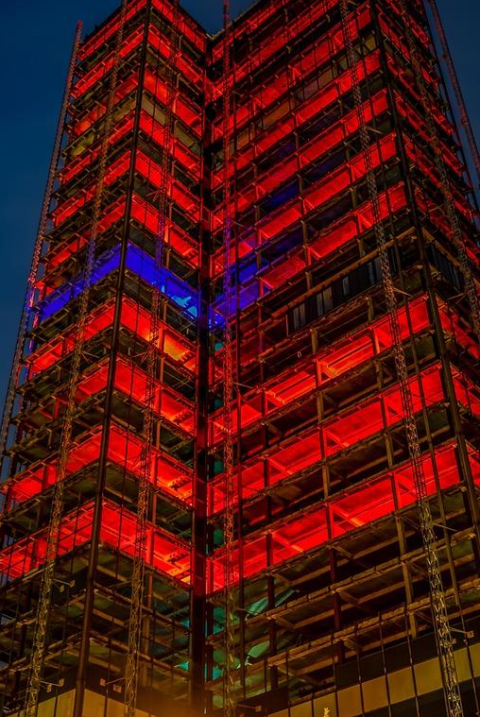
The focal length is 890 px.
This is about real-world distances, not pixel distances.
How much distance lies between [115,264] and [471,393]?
26733 millimetres

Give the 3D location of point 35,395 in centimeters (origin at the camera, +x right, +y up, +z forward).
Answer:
(-1435, -258, 6210)

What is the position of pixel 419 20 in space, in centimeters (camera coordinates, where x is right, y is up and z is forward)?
(1580, 2989, 7890)

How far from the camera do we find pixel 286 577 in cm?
4928

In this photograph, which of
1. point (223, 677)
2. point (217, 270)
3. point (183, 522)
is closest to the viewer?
point (223, 677)

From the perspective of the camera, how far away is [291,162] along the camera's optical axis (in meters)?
66.7

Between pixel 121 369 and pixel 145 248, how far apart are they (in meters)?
11.6

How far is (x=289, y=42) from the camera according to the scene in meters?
72.8

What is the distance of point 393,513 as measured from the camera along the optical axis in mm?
43722

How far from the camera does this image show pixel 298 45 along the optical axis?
237 feet

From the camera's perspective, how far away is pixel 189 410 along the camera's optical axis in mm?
59694

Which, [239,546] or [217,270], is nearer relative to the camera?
[239,546]

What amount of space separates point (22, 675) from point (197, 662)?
10.0m

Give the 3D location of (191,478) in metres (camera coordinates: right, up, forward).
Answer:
(-3.12, -7.66, 56.72)

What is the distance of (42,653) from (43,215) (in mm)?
38107

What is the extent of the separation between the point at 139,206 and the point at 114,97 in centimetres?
1438

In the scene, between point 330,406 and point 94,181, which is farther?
point 94,181

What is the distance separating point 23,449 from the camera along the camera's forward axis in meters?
57.2

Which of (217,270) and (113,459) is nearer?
(113,459)

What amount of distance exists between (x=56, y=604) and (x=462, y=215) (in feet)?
125

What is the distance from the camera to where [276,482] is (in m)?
50.9

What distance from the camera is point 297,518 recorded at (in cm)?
4867

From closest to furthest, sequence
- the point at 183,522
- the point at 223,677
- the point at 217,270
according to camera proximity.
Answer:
the point at 223,677 → the point at 183,522 → the point at 217,270
